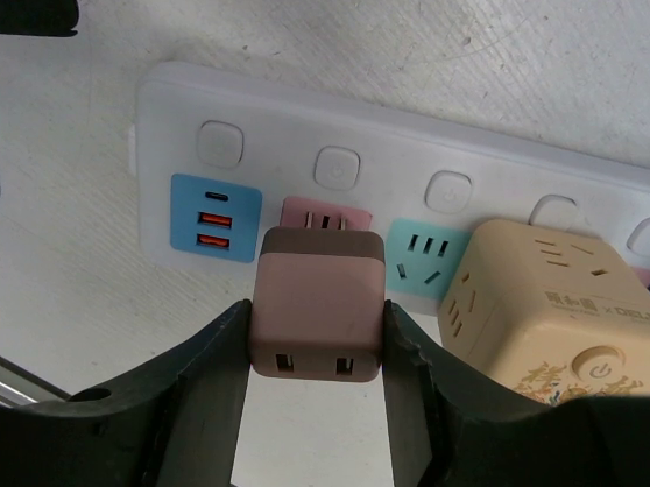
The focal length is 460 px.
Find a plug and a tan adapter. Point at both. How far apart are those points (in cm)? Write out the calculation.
Plug: pixel (319, 289), depth ~ 13.8 cm
Tan adapter: pixel (548, 312), depth ~ 12.7 cm
Gap in the image plane ~ 6.4 cm
Depth gap = 13.8 - 12.7 = 1.1 cm
Total distance = sqrt(gap in the image plane**2 + depth gap**2) = sqrt(6.4**2 + 1.1**2) = 6.5 cm
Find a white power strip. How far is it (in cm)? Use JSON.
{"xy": [446, 177], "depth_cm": 16.3}
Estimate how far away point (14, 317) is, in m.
0.25
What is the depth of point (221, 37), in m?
0.17
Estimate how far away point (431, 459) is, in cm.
7.2
